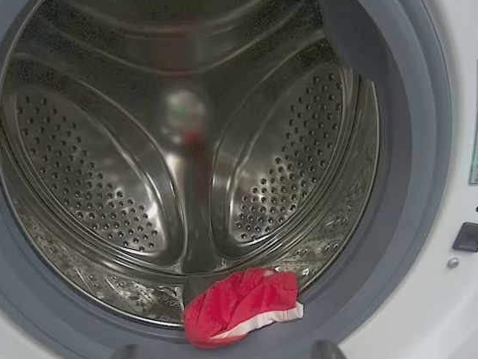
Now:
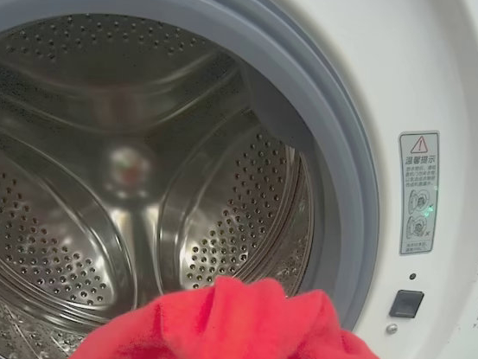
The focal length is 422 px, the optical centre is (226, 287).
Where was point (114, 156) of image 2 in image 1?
[171, 99]
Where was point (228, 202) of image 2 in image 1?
[280, 150]
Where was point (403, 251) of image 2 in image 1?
[472, 181]
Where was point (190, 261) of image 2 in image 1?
[239, 211]
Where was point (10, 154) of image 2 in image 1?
[73, 96]
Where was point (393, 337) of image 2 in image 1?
[454, 272]
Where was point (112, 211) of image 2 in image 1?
[167, 156]
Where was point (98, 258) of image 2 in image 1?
[152, 204]
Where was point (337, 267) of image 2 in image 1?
[404, 196]
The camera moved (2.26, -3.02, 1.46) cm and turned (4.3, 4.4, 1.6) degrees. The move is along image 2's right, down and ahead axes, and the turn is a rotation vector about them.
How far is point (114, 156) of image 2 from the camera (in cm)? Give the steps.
Match in image 1: (171, 99)
Lens distortion: small
Corrected for the turn = (171, 99) rotated by (-4.3, -4.4, -1.6) degrees = (135, 136)
Disparity in x = 135 - 114 = 21 px
Pixels from centre = 135 - 226 = -91 px
Depth = (focal length · move right - pixels from centre · move ahead) / disparity = (422 · 2.26 - (-91) · 1.46) / 21 = (953.72 - (-132.86)) / 21 = 1086.58 / 21 = 51.7 cm
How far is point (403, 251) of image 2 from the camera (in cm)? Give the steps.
Match in image 1: (472, 181)
Lens distortion: small
Corrected for the turn = (472, 181) rotated by (-4.3, -4.4, -1.6) degrees = (424, 212)
Disparity in y = 212 - 251 = -39 px
Pixels from centre = 212 - 287 = -75 px
Depth = (focal length · move down - pixels from centre · move ahead) / disparity = (422 · (-3.02) - (-75) · 1.46) / (-39) = (-1274.44 - (-109.5)) / (-39) = -1164.94 / (-39) = 29.9 cm
